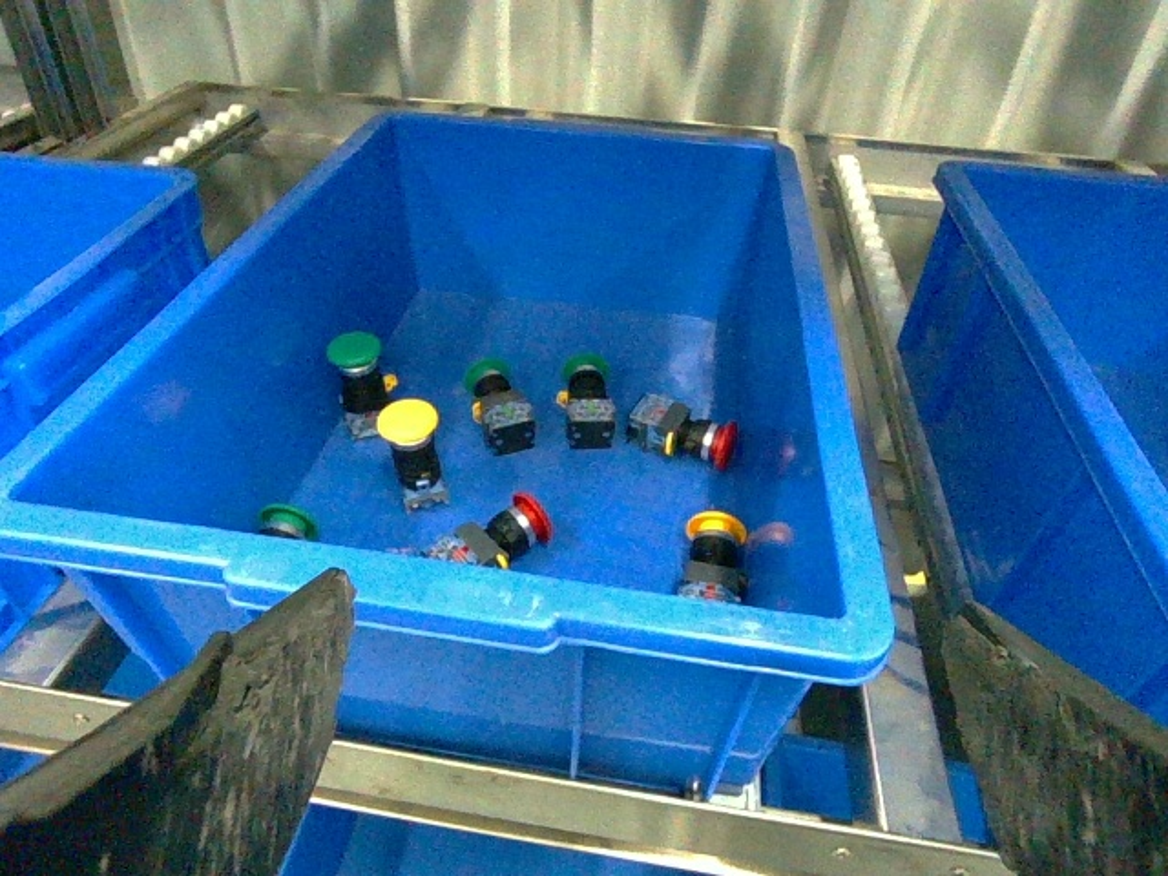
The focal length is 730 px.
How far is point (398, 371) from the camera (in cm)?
63.2
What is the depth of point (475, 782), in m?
0.35
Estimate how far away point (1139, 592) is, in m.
0.30
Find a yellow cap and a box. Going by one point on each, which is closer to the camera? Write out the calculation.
Yellow cap: at (407, 424), depth ≈ 47.8 cm
Box: at (533, 639), depth ≈ 24.1 cm
Compare the depths: 24.1 < 47.8
Closer to the camera: box
